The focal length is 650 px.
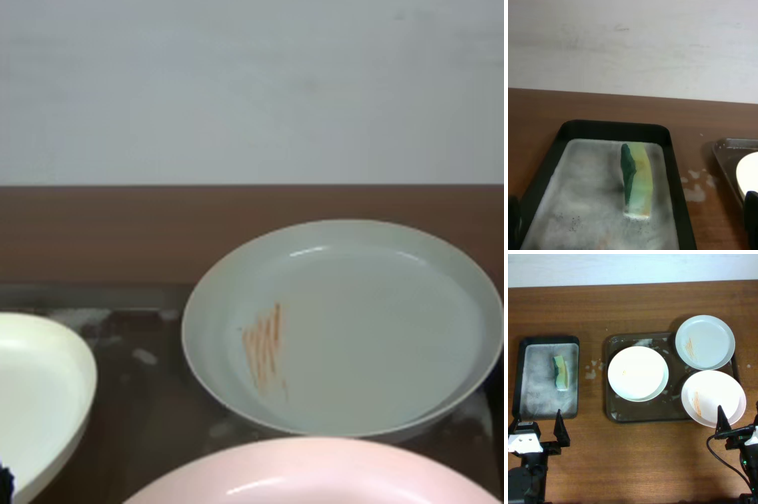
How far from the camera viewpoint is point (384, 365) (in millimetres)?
375

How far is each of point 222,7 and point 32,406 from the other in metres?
0.368

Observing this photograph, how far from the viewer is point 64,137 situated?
659 mm

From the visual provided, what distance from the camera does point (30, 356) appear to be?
0.412m

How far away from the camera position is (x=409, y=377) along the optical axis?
0.364m

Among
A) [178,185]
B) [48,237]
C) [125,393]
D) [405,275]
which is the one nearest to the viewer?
[125,393]

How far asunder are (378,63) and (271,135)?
0.396 ft

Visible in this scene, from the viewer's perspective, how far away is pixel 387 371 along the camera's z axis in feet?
1.213

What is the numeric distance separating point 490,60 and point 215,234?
0.282m

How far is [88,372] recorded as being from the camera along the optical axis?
37.6 cm

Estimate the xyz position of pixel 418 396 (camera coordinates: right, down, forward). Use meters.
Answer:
(0.092, 0.080, 0.350)

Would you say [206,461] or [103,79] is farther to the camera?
[103,79]

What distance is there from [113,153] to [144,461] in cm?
39.1

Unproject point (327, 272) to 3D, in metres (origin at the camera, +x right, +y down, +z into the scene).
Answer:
(0.052, 0.014, 0.442)

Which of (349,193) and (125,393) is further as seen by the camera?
(349,193)

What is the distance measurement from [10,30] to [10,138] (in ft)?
0.353

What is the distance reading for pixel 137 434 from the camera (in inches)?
13.84

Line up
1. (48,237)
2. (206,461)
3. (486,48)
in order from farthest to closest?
(48,237)
(486,48)
(206,461)

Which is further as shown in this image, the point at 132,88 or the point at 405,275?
the point at 132,88

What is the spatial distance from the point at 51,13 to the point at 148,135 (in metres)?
0.136

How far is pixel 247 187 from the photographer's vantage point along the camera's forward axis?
2.105ft

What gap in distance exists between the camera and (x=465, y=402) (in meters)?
0.342

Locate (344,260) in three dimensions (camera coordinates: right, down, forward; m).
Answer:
(0.065, 0.006, 0.447)
